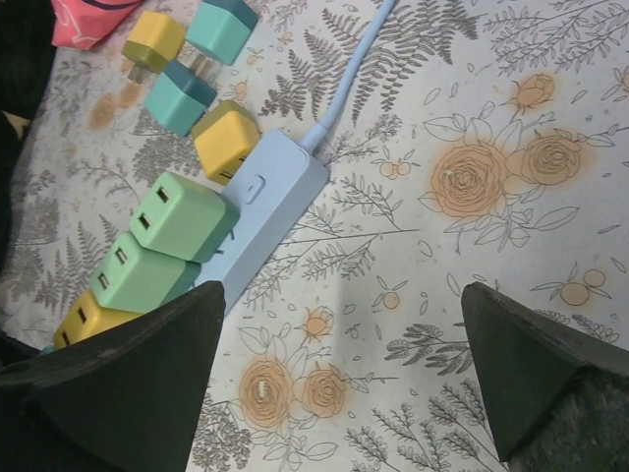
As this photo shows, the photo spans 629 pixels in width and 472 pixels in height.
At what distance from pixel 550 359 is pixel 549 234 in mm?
132

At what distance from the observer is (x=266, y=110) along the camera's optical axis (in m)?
0.31

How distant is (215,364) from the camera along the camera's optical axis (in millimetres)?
284

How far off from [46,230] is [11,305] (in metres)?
0.08

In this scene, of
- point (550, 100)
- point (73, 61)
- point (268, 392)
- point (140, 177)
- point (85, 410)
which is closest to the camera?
point (85, 410)

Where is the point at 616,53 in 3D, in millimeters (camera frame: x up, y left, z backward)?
(90, -148, -197)

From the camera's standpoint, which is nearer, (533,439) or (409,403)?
(533,439)

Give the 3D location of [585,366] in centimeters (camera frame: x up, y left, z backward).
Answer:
(-2.3, -4.9, -7.2)

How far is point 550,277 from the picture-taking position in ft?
0.62

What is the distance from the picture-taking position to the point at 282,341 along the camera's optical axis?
10.26 inches

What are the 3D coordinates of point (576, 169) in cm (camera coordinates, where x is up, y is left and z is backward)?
(3.2, -12.6, -19.5)

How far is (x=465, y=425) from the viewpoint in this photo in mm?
196

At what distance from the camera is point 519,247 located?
0.20 metres

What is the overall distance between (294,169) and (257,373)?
12.7 centimetres

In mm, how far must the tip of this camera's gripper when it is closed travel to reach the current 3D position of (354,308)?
95

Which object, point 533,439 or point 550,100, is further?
point 550,100

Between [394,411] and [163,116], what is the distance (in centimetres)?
26.7

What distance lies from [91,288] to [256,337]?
0.10m

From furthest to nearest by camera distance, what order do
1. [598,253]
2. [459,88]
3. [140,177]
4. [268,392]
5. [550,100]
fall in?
[140,177], [268,392], [459,88], [550,100], [598,253]

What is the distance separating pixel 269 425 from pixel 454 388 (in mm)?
113

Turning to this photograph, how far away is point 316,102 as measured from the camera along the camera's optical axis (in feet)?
0.95

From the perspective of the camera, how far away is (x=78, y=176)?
42.5cm

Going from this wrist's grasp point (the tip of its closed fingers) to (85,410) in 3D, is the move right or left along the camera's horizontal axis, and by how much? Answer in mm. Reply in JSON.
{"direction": "left", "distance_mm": 49}

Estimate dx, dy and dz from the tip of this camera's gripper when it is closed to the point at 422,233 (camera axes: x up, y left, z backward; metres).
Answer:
(0.021, -0.049, -0.080)

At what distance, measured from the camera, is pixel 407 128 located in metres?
0.25

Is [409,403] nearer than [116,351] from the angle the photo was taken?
No

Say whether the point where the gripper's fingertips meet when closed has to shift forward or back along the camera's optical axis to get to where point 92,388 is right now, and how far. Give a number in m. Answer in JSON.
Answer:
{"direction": "back", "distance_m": 0.073}
